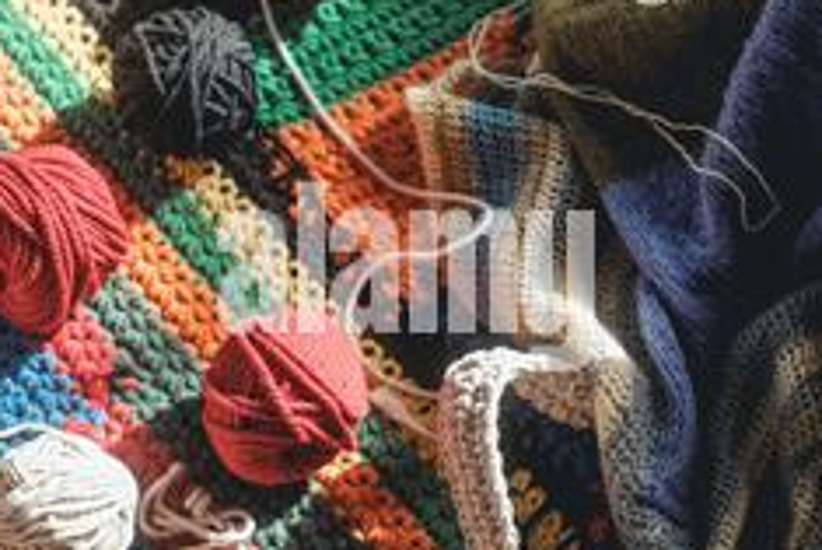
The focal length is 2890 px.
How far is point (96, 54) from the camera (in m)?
1.227
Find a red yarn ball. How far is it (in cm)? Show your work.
Position in the image: (36, 236)
Endpoints: (36, 334), (40, 148)
Apparent size = sqrt((40 - 36)^2 + (334 - 148)^2) = 186 px
Actual size ≈ 7.3 cm
Depth = focal length * actual size / apparent size = 2890 * 7.3 / 186 = 113.4 cm
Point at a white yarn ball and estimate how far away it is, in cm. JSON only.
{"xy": [57, 513], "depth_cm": 111.3}
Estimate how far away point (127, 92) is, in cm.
118.6
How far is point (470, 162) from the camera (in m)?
1.209
